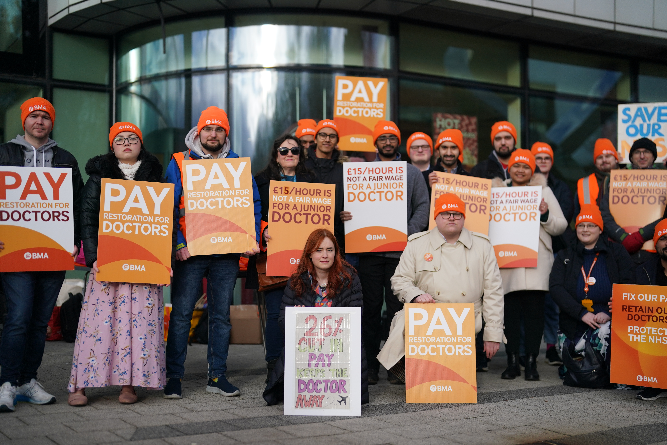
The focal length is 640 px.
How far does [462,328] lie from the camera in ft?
15.8

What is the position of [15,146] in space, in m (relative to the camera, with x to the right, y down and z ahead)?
(-2.38, -0.57, 4.75)

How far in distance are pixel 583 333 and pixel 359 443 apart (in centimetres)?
297

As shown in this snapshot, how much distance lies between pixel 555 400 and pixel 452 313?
1102 millimetres

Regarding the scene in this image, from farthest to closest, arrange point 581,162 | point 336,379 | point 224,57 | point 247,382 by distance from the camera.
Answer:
point 581,162, point 224,57, point 247,382, point 336,379

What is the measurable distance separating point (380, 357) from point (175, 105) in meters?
6.31

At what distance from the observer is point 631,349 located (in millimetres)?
5137

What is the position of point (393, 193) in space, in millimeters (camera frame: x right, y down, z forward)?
(542, -266, 5781)

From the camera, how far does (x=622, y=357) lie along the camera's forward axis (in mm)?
5176

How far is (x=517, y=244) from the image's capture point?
19.8 ft

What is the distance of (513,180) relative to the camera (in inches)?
245

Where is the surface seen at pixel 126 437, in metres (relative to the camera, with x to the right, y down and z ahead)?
(-1.22, 1.26, 3.72)

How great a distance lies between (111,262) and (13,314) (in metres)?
0.79

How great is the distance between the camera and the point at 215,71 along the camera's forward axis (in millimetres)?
9836

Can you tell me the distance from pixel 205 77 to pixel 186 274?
561cm

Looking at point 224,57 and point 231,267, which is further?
point 224,57

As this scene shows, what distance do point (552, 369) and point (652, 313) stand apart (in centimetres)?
164

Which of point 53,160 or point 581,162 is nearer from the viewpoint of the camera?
point 53,160

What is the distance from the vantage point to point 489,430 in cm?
405

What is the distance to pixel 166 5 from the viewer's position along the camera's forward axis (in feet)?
31.4

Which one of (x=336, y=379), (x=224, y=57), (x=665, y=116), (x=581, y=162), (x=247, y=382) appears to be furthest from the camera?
(x=581, y=162)

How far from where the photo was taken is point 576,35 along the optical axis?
11.0 m
